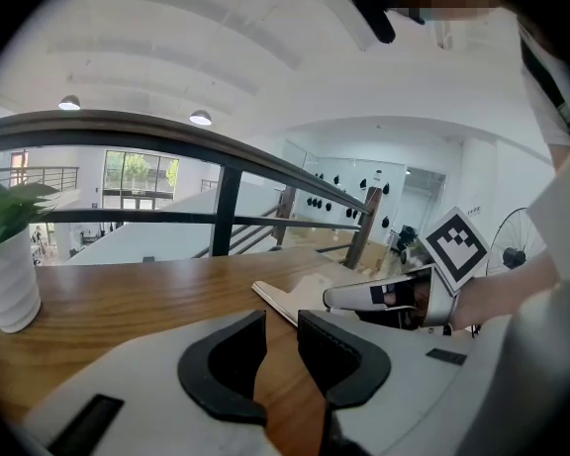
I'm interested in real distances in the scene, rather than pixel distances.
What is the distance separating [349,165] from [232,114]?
14.120ft

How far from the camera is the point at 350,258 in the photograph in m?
1.634

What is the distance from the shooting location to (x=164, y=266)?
23.2cm

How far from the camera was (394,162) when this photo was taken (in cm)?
295.1

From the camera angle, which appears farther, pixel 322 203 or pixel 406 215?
pixel 406 215

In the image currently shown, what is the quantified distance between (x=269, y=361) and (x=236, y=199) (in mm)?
431

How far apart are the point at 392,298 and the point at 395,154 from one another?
4089mm

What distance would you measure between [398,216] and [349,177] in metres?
3.283

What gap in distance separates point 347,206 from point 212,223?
0.977m

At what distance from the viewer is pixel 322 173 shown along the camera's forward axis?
4.295 metres

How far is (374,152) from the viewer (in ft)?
10.462

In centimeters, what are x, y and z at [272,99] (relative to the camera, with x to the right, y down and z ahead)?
(-27.7, -301.9, 291.7)

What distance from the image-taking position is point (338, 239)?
11.684 feet

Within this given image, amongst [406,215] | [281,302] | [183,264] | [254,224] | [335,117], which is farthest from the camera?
[406,215]

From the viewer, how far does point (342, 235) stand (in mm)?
3525

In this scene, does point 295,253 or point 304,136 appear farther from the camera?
point 304,136

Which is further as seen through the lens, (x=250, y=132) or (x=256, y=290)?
(x=250, y=132)

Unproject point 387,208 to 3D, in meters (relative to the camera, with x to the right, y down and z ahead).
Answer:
(2.363, -0.481, 3.080)

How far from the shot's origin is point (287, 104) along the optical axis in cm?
256.4

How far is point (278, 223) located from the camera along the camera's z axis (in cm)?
63.7

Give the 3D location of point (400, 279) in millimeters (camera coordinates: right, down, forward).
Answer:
(125, 54, 133)

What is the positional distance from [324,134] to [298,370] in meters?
4.594

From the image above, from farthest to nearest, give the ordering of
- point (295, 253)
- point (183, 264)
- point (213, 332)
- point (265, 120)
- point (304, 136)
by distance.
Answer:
1. point (304, 136)
2. point (265, 120)
3. point (295, 253)
4. point (183, 264)
5. point (213, 332)
